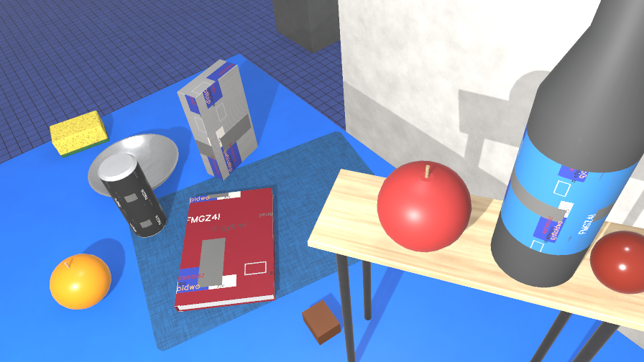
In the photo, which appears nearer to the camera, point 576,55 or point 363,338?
point 576,55

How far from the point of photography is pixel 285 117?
886mm

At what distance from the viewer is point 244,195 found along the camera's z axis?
0.73m

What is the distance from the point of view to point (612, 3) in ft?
0.66

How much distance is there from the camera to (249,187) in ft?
2.52

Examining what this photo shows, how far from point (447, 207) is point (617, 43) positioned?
139mm

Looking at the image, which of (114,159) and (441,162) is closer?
(114,159)

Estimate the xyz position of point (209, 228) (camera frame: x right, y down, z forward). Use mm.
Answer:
(-168, 71, 693)

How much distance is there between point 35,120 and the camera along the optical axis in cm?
210.8

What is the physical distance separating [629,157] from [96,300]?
61.7 centimetres

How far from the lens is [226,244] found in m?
0.67

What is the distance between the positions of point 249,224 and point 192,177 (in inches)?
6.64

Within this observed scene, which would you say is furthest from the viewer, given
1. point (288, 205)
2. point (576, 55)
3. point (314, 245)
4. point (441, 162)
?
point (441, 162)

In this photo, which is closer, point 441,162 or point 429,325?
point 429,325

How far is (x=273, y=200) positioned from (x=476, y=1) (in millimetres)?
517

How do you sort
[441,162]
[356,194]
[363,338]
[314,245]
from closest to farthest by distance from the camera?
[314,245] → [356,194] → [363,338] → [441,162]

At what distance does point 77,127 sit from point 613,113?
0.87m

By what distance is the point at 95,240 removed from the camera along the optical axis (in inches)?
28.22

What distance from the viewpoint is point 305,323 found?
0.59m

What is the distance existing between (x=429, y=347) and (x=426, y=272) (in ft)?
0.86

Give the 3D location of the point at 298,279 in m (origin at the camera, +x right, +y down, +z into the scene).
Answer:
(-0.032, 0.135, 0.640)

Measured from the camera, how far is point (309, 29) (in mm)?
2203

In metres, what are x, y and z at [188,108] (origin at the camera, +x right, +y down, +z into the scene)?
(-0.197, -0.107, 0.686)
